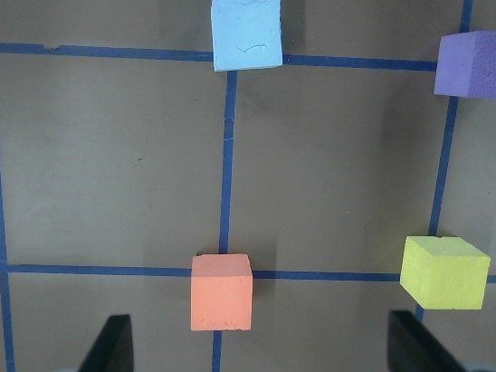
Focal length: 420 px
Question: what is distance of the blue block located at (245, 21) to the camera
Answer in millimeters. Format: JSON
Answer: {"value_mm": 369}

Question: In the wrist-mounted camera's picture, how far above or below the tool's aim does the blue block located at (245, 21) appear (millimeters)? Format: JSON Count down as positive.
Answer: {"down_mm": -164}

